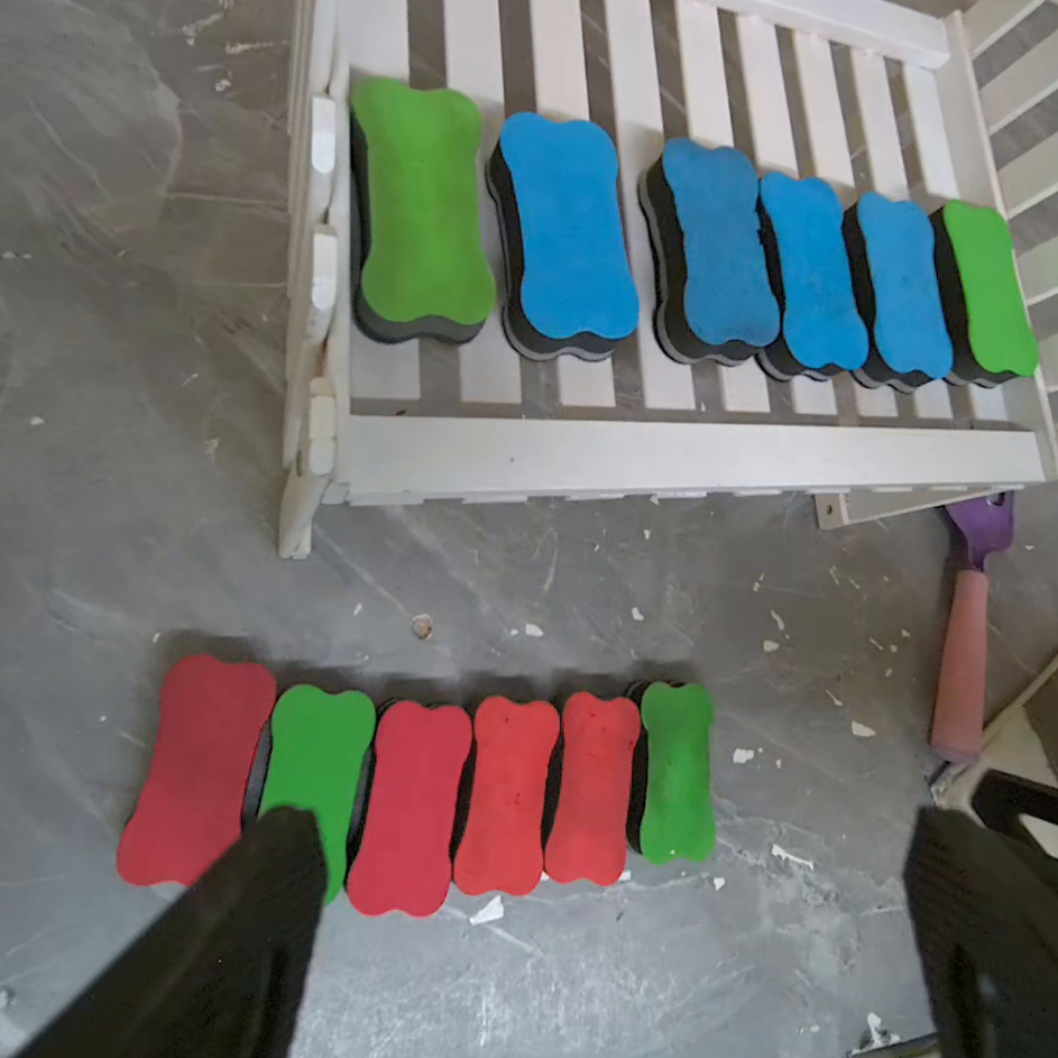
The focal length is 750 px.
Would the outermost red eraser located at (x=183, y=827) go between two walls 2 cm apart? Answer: No.
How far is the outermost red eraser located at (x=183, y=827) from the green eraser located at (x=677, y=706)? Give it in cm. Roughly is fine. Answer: 20
